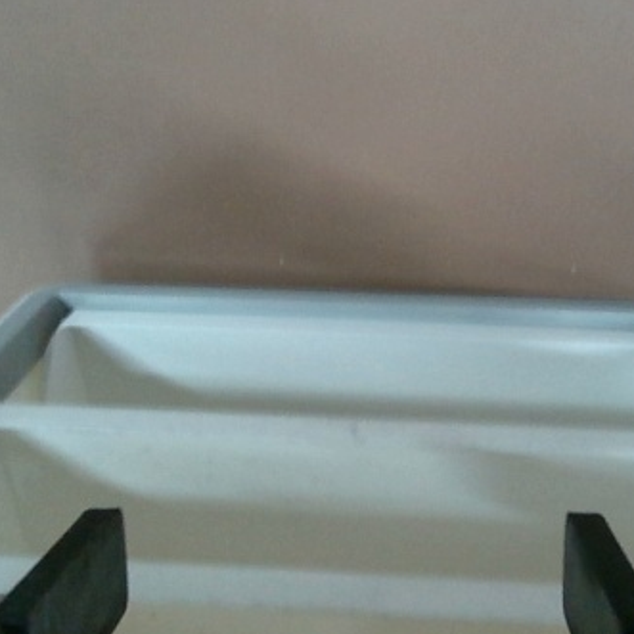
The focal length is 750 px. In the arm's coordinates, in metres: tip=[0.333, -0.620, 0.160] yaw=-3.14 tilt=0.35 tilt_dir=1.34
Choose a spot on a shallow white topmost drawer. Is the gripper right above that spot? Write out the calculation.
Shallow white topmost drawer: pixel (351, 579)
Where the gripper would land: (399, 256)
Offset right in the picture ≈ -0.002 m
Offset up in the picture ≈ -0.028 m
Picture right, in the arm's axes = (cos(yaw), sin(yaw)) = (cos(-3.14), sin(-3.14)) = (-1.000, -0.002)
Picture up, in the arm's axes = (-sin(yaw), cos(yaw)) = (0.002, -1.000)
Move = offset right × picture right + offset up × picture up = -0.002 × (-1.000, -0.002) + (-0.028) × (0.002, -1.000) = (0.002, 0.028) m
New position = tip + move = (0.333, -0.620) + (0.002, 0.028) = (0.335, -0.592) m
Distance to move = √(0.002² + 0.028²) = 0.028 m
Lined up (within 0.02 m)? 0.028 ≥ 0.02, so no
